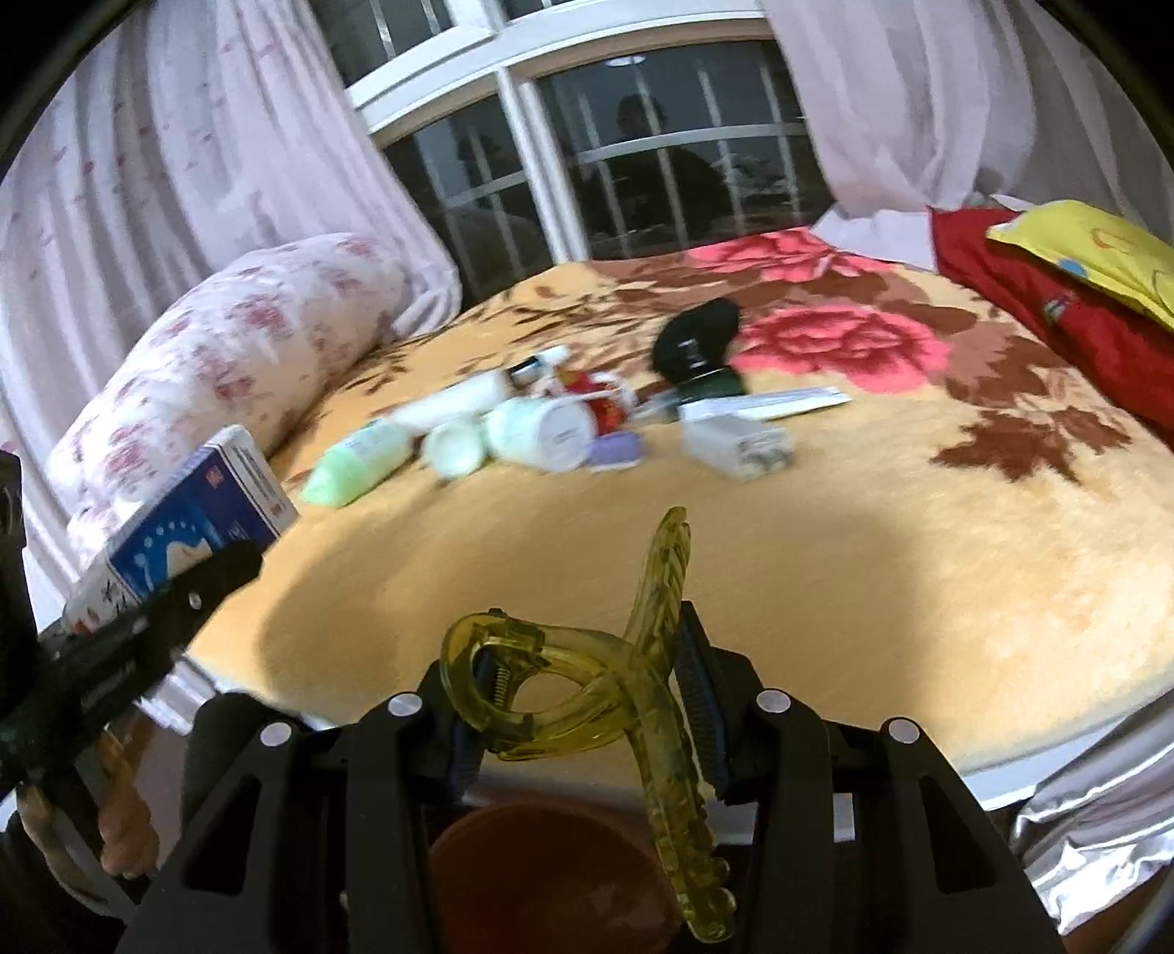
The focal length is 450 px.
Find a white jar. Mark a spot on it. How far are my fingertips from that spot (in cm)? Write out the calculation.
Where the fingertips would meet: pixel (595, 634), depth ~ 12.9 cm
White jar: pixel (536, 432), depth ~ 26.5 cm
Ahead = object depth - fingertip depth = 26.5 - 12.9 = 13.6 cm
Right of the fingertips ~ -3.4 cm
Down from the fingertips ~ -8.2 cm
Total distance = sqrt(ahead**2 + right**2 + down**2) = sqrt(13.6**2 + (-3.4)**2 + (-8.2)**2) = 16.2 cm
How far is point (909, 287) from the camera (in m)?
0.388
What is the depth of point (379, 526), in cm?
26.5
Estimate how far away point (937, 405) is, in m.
0.246
